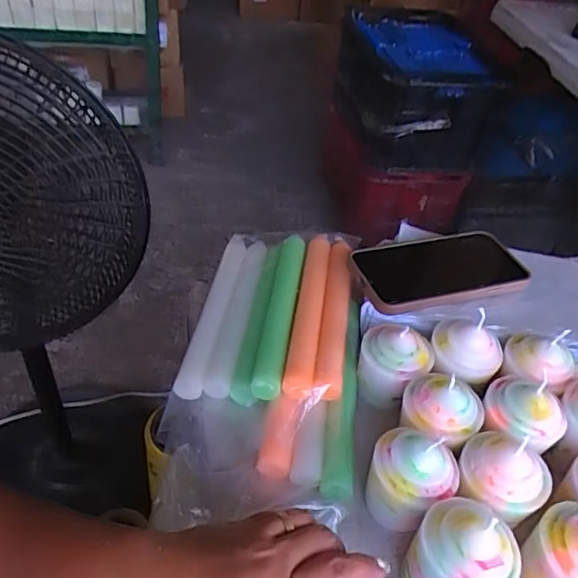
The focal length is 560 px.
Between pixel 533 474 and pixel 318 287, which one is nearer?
pixel 533 474

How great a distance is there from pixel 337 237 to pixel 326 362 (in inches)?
6.93

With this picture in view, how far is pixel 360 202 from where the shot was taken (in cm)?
169.5

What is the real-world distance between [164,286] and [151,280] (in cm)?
4.2

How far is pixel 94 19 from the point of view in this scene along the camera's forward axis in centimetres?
166.9

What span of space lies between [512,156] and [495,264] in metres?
1.242

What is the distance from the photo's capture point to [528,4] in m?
1.443

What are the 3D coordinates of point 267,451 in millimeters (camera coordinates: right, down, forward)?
(-15, 116, 398)

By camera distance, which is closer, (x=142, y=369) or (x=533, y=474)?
(x=533, y=474)

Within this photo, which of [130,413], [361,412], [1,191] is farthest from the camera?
[130,413]

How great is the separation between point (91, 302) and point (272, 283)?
1.191ft

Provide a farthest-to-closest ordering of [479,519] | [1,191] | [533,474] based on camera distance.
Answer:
[1,191]
[533,474]
[479,519]

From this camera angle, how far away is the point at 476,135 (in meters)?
1.552

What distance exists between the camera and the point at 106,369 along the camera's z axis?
55.84 inches

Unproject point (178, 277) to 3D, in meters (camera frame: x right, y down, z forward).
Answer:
(-0.332, -0.035, 1.672)

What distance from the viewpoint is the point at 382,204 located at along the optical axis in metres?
1.733

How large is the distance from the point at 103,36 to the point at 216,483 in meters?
1.726

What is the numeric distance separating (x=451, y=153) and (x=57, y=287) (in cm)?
122.9

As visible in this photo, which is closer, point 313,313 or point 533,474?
point 533,474

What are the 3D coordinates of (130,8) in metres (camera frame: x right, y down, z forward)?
(-0.469, -0.831, 1.652)

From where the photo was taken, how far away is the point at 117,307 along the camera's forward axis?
1.510 meters

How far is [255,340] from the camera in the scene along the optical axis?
1.534 feet

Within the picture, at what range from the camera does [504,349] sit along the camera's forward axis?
18.11 inches
